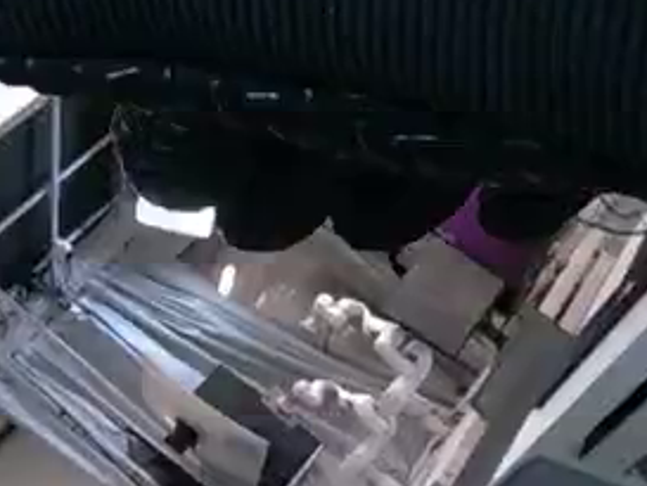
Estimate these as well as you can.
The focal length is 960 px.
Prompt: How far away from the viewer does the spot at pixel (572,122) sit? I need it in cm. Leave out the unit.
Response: 7.2

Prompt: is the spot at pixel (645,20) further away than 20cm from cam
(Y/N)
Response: N

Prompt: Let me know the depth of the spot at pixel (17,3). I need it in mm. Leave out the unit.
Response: 80

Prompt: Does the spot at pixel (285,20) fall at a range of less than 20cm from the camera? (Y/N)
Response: Y

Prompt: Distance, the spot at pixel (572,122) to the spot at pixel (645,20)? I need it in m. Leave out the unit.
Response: 0.008

